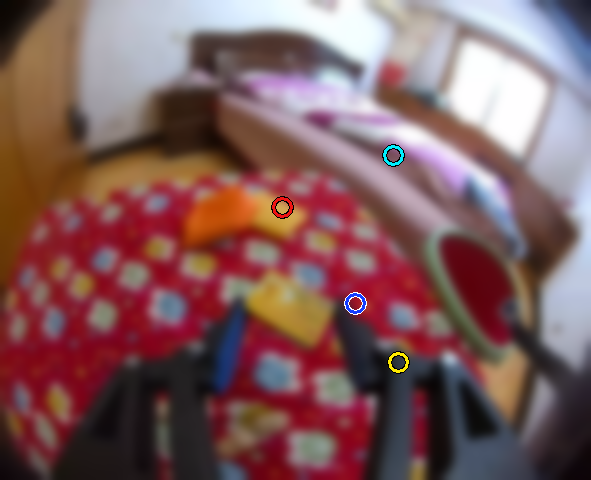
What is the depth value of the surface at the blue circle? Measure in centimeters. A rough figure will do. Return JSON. {"estimate_cm": 22}
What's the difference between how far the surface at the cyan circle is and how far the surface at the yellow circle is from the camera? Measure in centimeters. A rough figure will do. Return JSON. {"estimate_cm": 74}
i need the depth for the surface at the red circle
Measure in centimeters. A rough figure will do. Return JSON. {"estimate_cm": 28}
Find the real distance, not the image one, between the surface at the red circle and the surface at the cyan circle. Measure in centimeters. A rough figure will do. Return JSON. {"estimate_cm": 73}
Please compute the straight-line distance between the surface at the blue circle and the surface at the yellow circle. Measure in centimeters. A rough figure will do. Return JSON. {"estimate_cm": 16}
